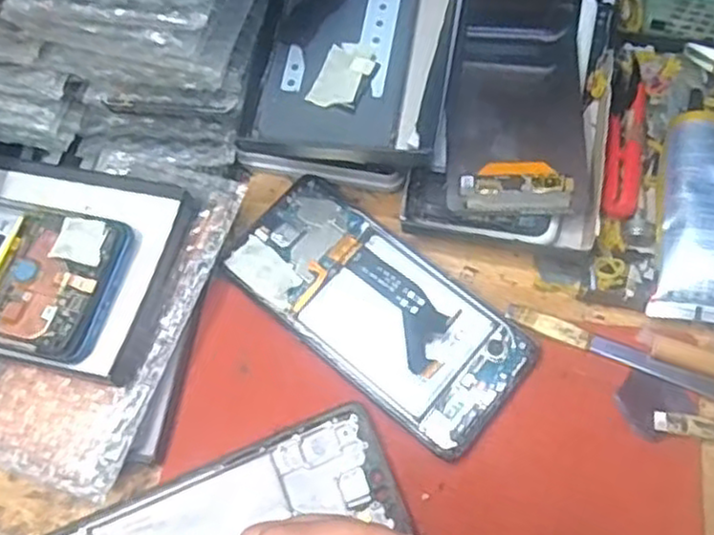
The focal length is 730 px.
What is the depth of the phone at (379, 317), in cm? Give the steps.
Edge pixels: (262, 214), (499, 410)
Actual size across the line of sight ≈ 15.8 cm
Size in pixels = sqrt((499 - 262)^2 + (410 - 214)^2) = 308 px
Distance = focal length * actual size / size in pixels = 730 * 15.8 / 308 = 37.4 cm
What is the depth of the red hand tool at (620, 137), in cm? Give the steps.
Edge pixels: (633, 54), (618, 220)
Actual size across the line of sight ≈ 9.4 cm
Size in pixels = sqrt((633 - 618)^2 + (220 - 54)^2) = 167 px
Distance = focal length * actual size / size in pixels = 730 * 9.4 / 167 = 41.1 cm
